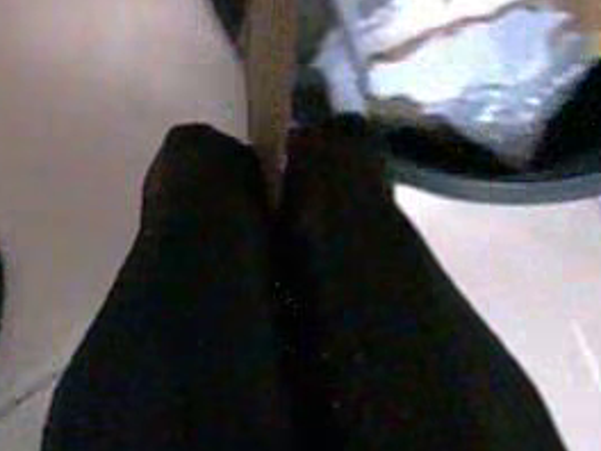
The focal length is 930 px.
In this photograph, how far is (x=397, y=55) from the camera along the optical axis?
0.42 m

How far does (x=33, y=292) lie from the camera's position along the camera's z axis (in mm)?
628

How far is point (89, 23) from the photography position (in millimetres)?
627

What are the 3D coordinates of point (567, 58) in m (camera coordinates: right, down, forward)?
(0.124, -0.079, 0.439)

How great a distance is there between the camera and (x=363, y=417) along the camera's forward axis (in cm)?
6.6

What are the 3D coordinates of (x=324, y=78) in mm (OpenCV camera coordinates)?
(11, -72, 451)

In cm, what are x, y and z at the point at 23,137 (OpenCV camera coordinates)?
(-19.3, -6.1, 62.5)

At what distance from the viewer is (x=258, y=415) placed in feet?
0.21

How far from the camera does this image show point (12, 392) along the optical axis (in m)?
0.63

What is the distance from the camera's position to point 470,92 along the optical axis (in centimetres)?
43.7

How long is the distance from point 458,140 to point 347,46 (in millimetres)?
72

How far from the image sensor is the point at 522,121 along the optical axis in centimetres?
45.0

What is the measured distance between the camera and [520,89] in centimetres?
44.0
